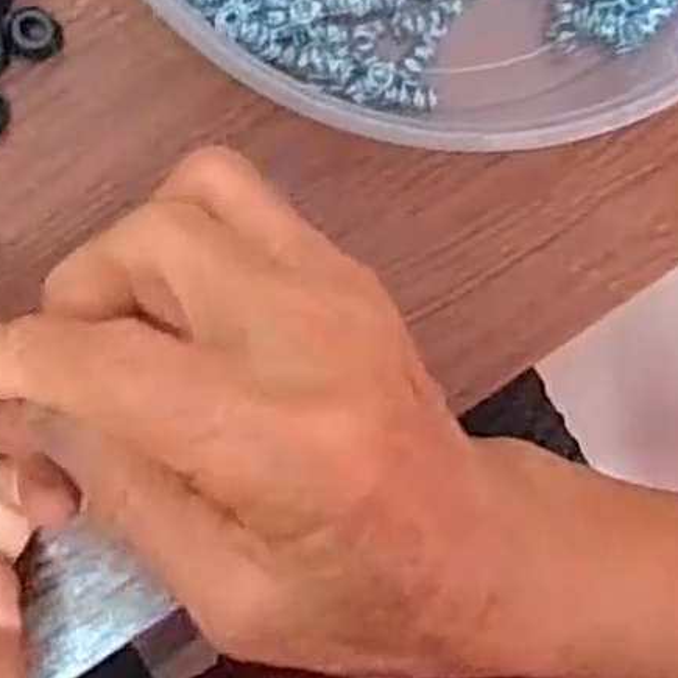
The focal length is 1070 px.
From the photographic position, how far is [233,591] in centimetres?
21.5

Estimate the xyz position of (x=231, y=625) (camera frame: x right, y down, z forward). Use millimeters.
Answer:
(-21, 53, 217)

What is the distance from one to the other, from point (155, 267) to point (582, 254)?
159 mm

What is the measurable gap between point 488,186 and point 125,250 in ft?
0.47

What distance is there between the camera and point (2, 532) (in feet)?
0.89

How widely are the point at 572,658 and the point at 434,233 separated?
0.408 ft

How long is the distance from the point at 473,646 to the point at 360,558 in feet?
0.13

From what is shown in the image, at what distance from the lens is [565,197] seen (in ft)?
1.07

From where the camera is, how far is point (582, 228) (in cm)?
32.7

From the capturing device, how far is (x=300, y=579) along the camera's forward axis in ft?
0.69

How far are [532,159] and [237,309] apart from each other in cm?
14.6

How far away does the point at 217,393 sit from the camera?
19.7 centimetres

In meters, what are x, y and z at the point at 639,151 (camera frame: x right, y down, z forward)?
(0.091, -0.058, 0.329)

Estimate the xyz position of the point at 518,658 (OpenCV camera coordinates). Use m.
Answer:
(0.036, 0.064, 0.239)

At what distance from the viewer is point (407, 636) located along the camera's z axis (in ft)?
0.73

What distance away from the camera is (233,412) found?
197mm

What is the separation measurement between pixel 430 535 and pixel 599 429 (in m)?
0.71

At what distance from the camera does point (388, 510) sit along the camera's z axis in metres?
0.21
